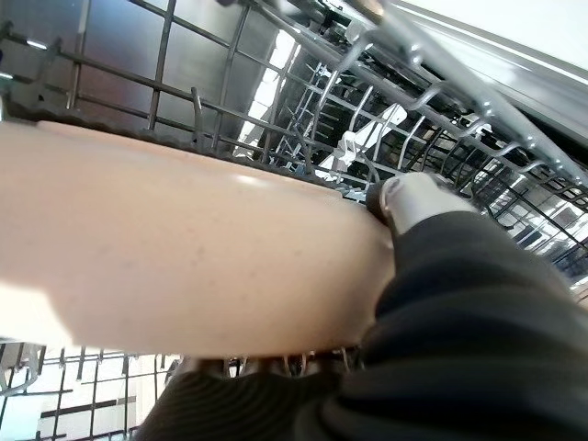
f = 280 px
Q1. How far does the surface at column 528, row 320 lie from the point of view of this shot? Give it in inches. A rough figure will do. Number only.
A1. 2

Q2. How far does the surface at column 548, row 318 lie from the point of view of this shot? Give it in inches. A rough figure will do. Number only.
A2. 2

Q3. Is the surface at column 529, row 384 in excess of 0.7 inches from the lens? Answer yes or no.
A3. yes

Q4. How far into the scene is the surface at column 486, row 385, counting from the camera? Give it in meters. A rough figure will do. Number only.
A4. 0.04

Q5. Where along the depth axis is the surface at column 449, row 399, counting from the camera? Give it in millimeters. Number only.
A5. 42

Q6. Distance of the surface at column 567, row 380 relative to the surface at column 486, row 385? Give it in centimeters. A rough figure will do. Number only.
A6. 1

